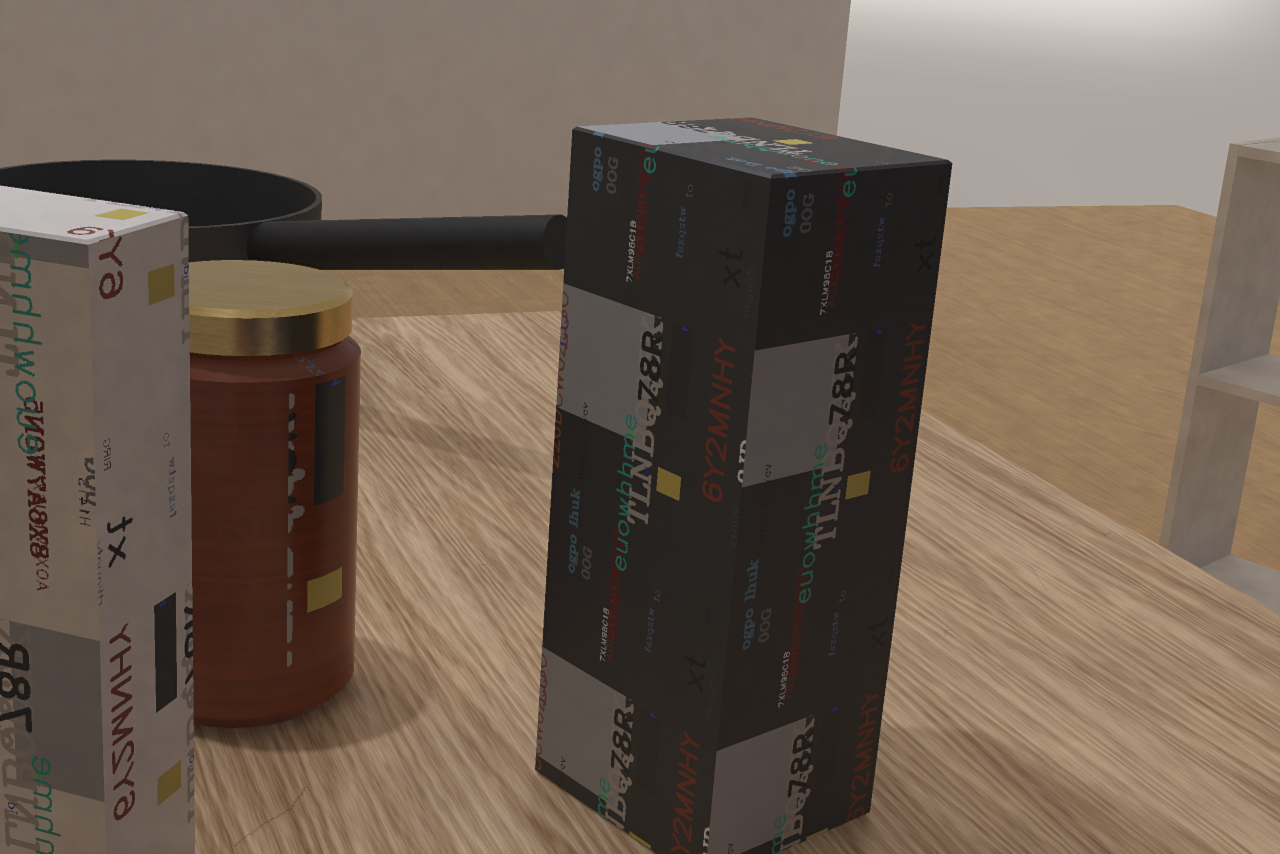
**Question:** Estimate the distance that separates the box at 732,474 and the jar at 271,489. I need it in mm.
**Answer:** 148

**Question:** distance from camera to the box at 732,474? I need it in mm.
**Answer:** 427

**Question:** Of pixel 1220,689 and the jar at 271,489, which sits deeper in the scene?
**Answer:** pixel 1220,689

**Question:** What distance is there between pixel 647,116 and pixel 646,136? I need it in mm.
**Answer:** 4806

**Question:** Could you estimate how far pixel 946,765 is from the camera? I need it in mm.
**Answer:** 534

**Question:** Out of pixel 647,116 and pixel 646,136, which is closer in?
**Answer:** pixel 646,136

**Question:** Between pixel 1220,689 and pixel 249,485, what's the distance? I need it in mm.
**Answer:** 341

